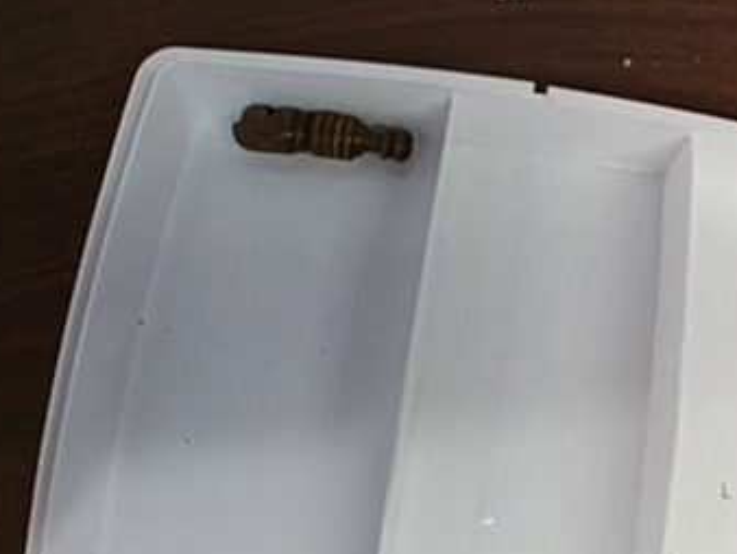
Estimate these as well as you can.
In this photo, does the surface at 550,271 lie less than 50 cm from the point the shot was taken from? (Y/N)

Y

When you look at this picture and think about how far things are from the camera, which would you say is nearer, the surface at 352,446 or the surface at 3,243?

The surface at 352,446

the surface at 40,14 or the surface at 395,526 nearer to camera

The surface at 395,526

Find the distance between the surface at 158,22 and the camera. Give it in centimetres.

Approx. 29.9 cm

